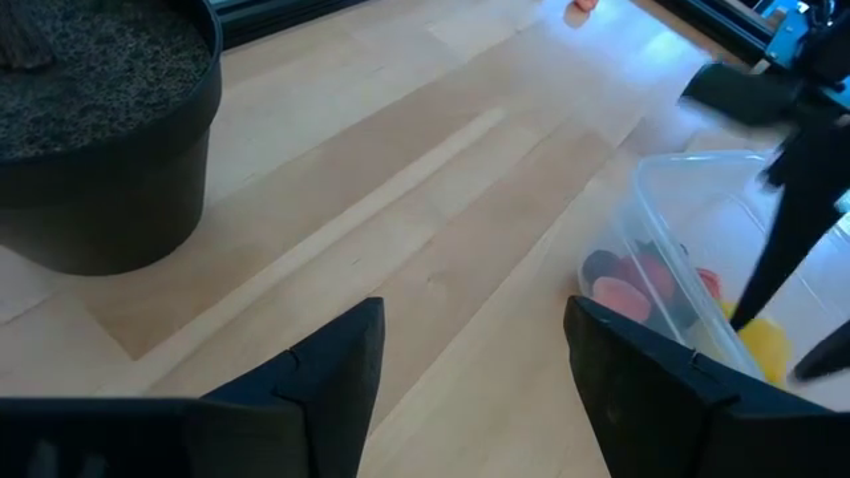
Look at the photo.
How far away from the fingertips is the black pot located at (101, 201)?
Roughly 12.9 cm.
